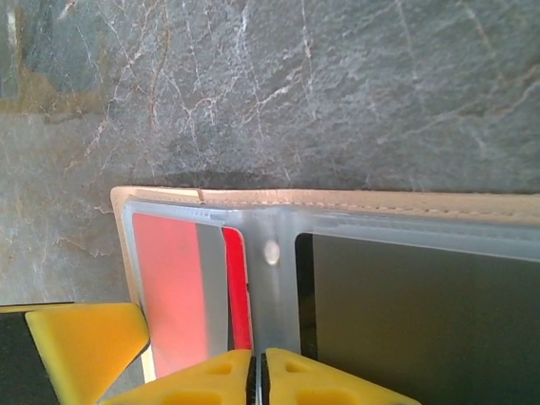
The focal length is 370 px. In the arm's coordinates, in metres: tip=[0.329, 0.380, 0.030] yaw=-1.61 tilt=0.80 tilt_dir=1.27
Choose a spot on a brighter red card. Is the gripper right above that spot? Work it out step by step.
Brighter red card: pixel (236, 286)
Going straight down, the gripper lands at: (284, 348)
Gap right in the picture ≈ -0.011 m
Gap up in the picture ≈ 0.018 m
Picture right, in the arm's axes = (cos(yaw), sin(yaw)) = (cos(-1.61), sin(-1.61)) = (-0.039, -0.999)
Picture up, in the arm's axes = (-sin(yaw), cos(yaw)) = (0.999, -0.039)
Move = gap right × picture right + gap up × picture up = -0.011 × (-0.039, -0.999) + 0.018 × (0.999, -0.039) = (0.018, 0.010) m
Goal = tip + move = (0.329, 0.380) + (0.018, 0.010) = (0.347, 0.390) m
Length of the move = √(0.018² + 0.010²) = 0.021 m
Lined up (within 0.02 m)? 0.021 ≥ 0.02, so no
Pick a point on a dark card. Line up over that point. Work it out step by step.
Dark card: pixel (425, 333)
Going straight down, the gripper lands at: (284, 348)
Gap right in the picture ≈ 0.036 m
Gap up in the picture ≈ 0.021 m
Picture right, in the arm's axes = (cos(yaw), sin(yaw)) = (cos(-1.61), sin(-1.61)) = (-0.039, -0.999)
Picture up, in the arm's axes = (-sin(yaw), cos(yaw)) = (0.999, -0.039)
Move = gap right × picture right + gap up × picture up = 0.036 × (-0.039, -0.999) + 0.021 × (0.999, -0.039) = (0.020, -0.037) m
Goal = tip + move = (0.329, 0.380) + (0.020, -0.037) = (0.349, 0.343) m
Length of the move = √(0.020² + (-0.037)²) = 0.042 m
Lined up already (within 0.02 m)? 0.042 ≥ 0.02, so no
